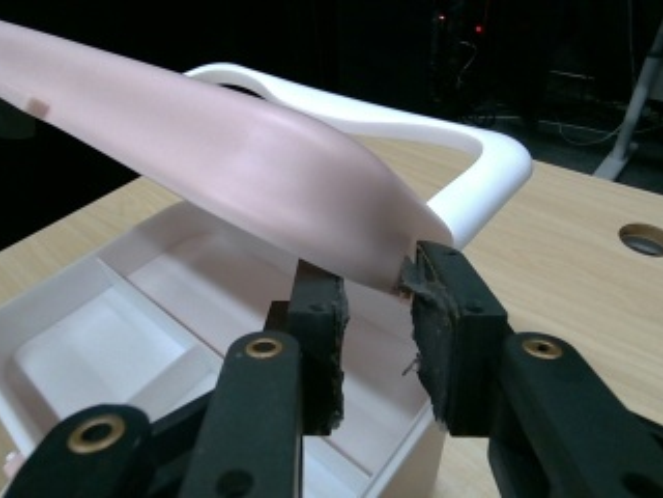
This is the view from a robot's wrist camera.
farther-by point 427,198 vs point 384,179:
41 cm
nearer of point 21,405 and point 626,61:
point 21,405
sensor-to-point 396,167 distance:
56 cm
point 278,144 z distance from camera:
9 cm
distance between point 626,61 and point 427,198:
168 cm
